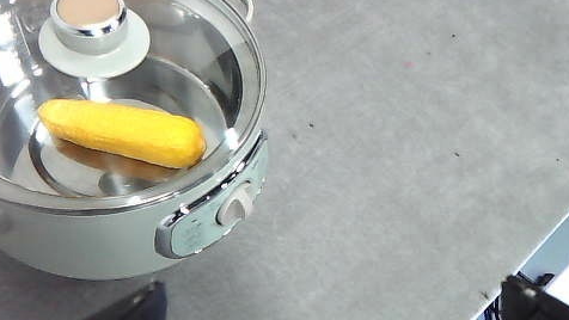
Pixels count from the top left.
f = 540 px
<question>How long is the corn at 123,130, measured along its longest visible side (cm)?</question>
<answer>13.2 centimeters</answer>
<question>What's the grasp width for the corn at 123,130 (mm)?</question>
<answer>40 millimeters</answer>
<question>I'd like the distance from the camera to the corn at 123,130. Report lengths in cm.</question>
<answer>42.1 centimeters</answer>
